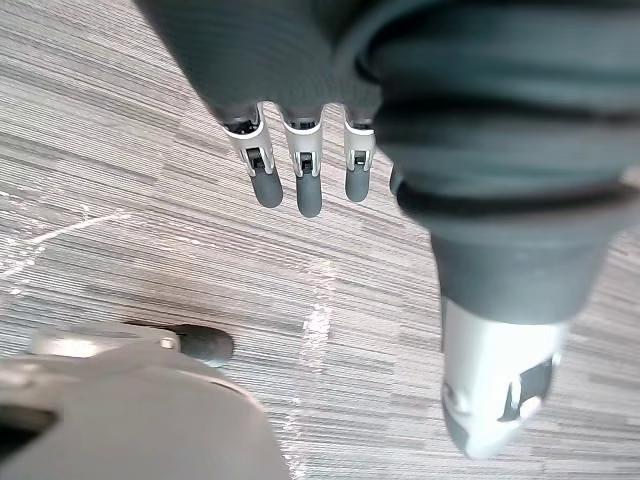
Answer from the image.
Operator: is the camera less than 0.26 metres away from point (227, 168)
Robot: no
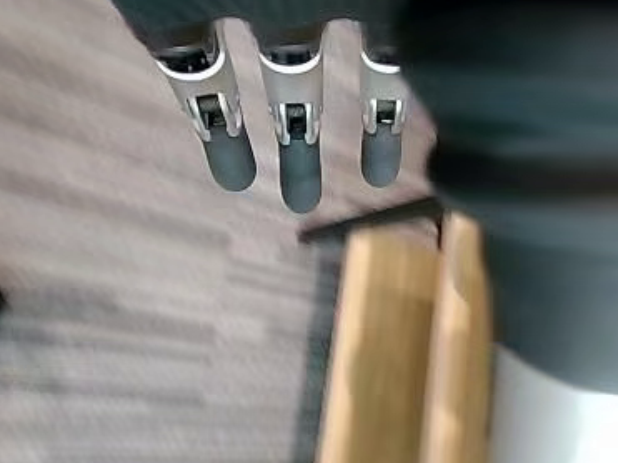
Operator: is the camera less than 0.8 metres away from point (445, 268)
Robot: yes
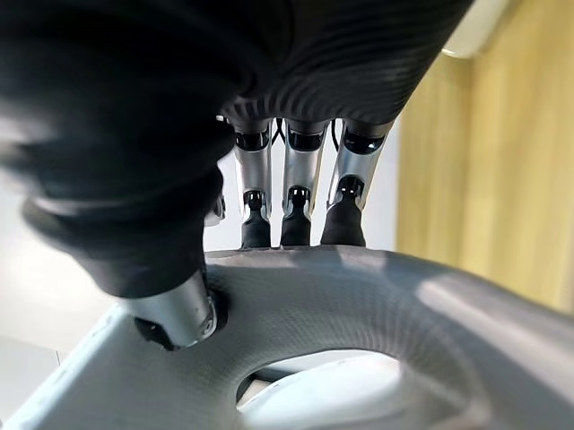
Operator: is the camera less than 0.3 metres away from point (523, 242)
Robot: no
